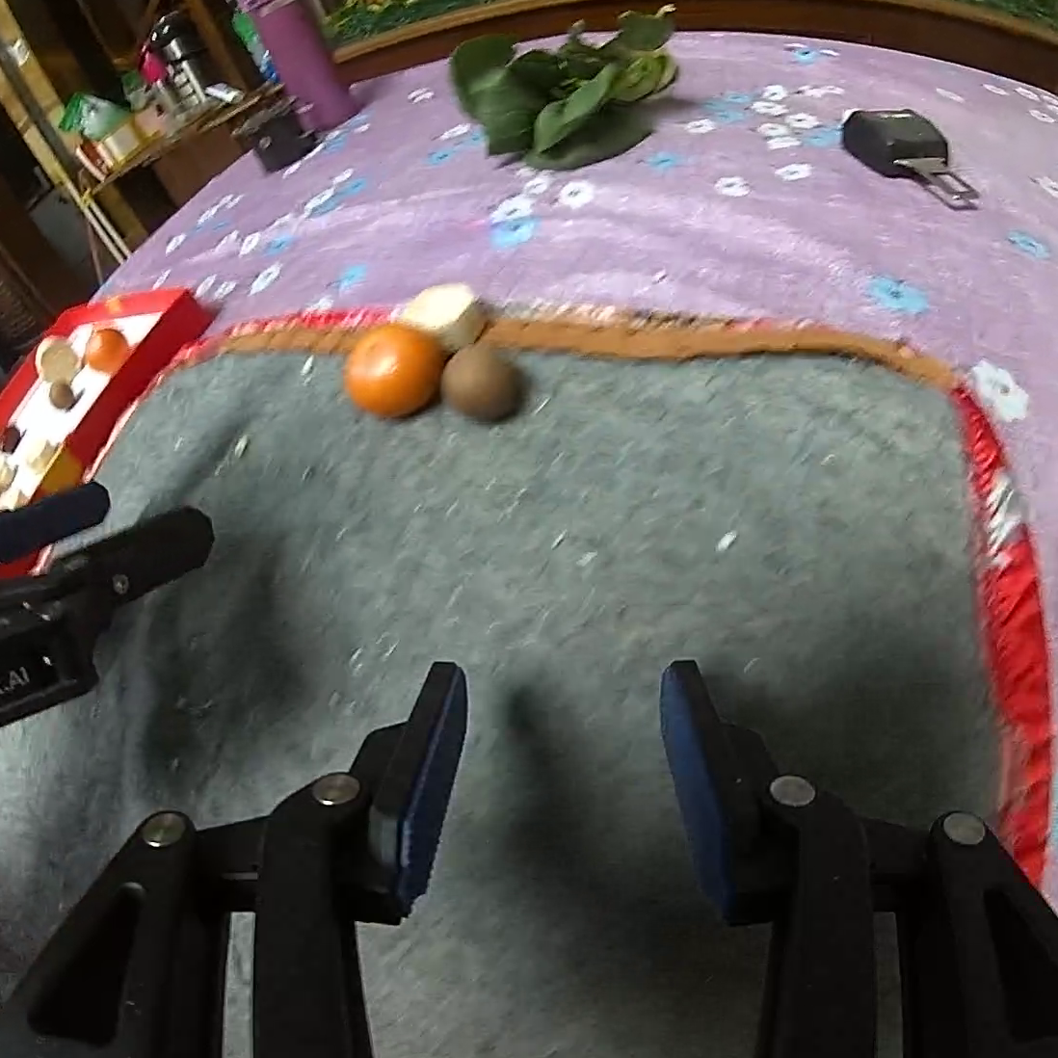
Query: Quick one: the small tan-brown round fruit seen at (483, 384) narrower than 12 millimeters?
1. No
2. Yes
Result: 1
Query: Toward the small orange seen at (392, 372), how far does the small tan-brown round fruit seen at (483, 384) need to go in each camera direction: left/right, up/down, forward/back?
1. 31 millimeters right, 7 millimeters up and 6 millimeters forward
2. 31 millimeters left, 7 millimeters up and 6 millimeters forward
Result: 2
